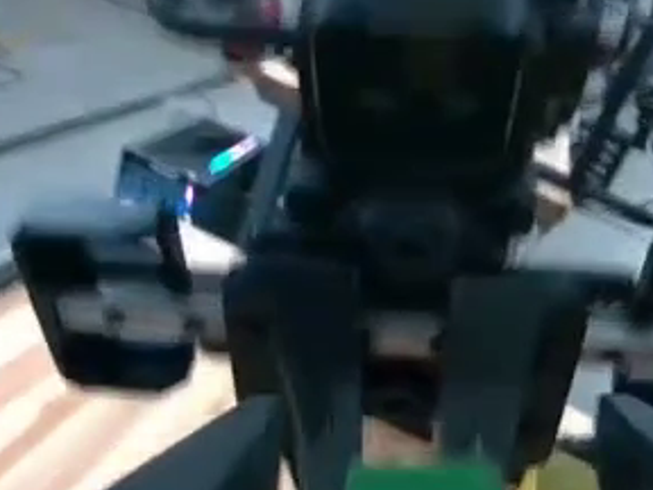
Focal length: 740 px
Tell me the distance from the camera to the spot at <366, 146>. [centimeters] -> Approximately 17.2 cm.
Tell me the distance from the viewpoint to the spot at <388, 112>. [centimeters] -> Approximately 16.4 cm.
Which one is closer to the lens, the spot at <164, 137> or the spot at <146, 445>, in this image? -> The spot at <146, 445>.
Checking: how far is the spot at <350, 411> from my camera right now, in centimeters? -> Approximately 14.3 cm.
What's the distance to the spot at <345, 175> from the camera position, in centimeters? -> Approximately 17.8 cm.
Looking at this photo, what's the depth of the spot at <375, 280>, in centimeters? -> Approximately 17.5 cm.
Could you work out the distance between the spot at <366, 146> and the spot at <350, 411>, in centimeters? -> Approximately 6.3 cm.
